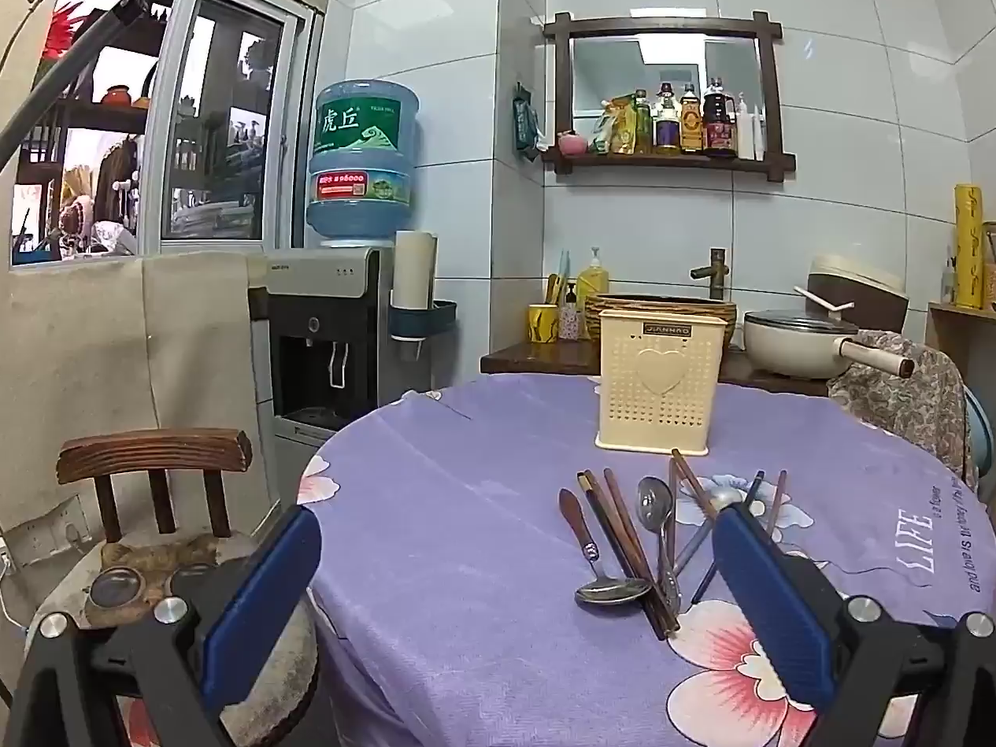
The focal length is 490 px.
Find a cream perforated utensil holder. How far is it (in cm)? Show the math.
Position in the image: (660, 360)
Edge pixels: (601, 378), (715, 386)
Span in the image = sqrt((715 - 601)**2 + (386 - 378)**2) = 114 px
Actual span ~ 13.0 cm
Depth = focal length * actual span / span in the image = 490 * 13.0 / 114 = 55.9 cm
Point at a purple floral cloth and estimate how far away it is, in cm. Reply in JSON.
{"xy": [590, 737], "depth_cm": 17.2}
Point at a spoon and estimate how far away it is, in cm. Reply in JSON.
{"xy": [603, 591], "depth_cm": 26.8}
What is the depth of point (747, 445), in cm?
53.8
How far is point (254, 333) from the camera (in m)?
1.061
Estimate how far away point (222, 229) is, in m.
1.005
